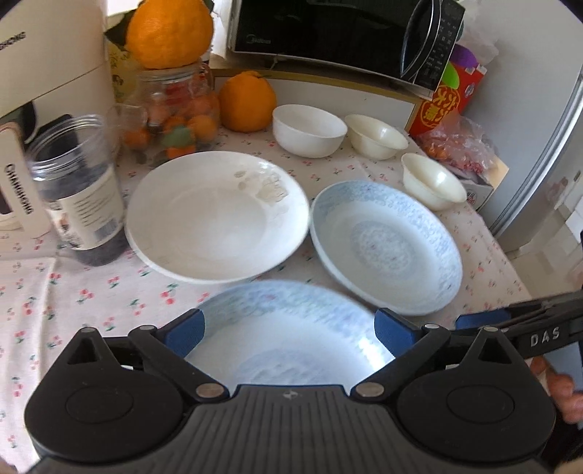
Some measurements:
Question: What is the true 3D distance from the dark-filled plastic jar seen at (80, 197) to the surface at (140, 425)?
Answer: Taking depth into account, the dark-filled plastic jar seen at (80, 197) and the surface at (140, 425) are 17.5 centimetres apart.

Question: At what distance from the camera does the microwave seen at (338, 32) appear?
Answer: The estimated depth of the microwave seen at (338, 32) from the camera is 34.7 centimetres.

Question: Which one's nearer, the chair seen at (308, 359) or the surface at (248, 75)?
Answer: I don't see the chair anywhere in the frame.

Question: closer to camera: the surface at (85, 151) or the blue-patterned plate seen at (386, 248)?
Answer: From the camera's viewpoint, the closer of the surface at (85, 151) and the blue-patterned plate seen at (386, 248) is the surface at (85, 151).

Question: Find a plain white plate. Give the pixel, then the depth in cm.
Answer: (218, 215), 26.3 centimetres

